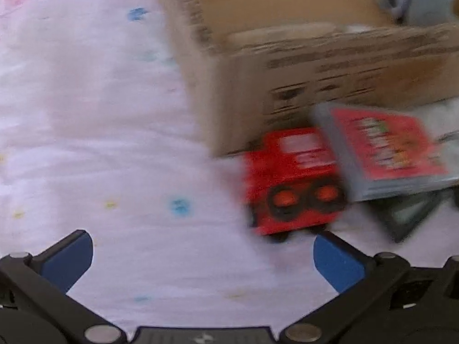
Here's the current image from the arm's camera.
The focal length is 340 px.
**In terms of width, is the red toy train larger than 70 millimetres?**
no

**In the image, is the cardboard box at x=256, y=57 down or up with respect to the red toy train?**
up

